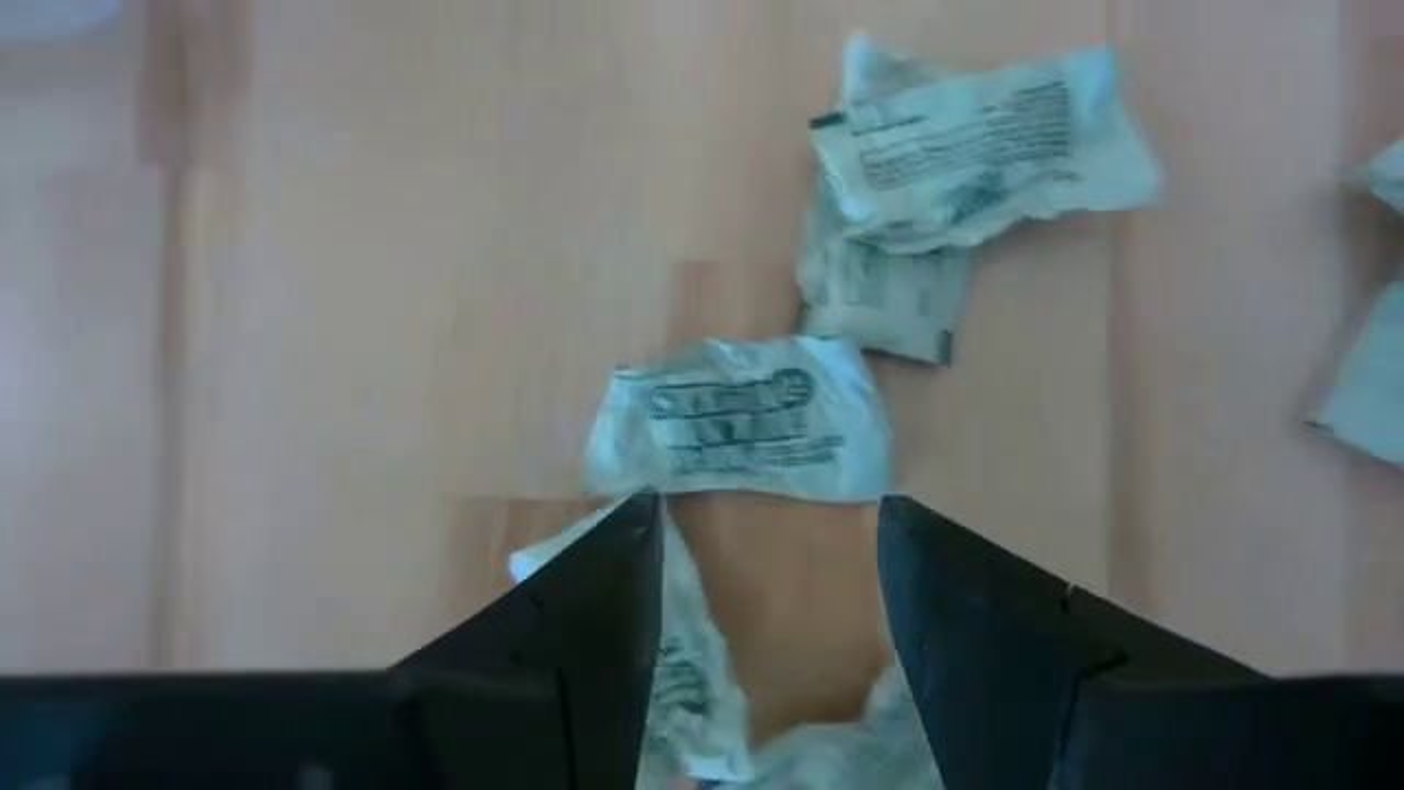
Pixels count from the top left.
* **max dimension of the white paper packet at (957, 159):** 2.1 inches.
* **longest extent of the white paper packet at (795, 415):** 2.1 inches.
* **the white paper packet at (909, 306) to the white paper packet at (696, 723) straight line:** 3.4 inches.
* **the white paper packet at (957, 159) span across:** 1.1 inches.
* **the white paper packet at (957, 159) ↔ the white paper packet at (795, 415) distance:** 2.1 inches.
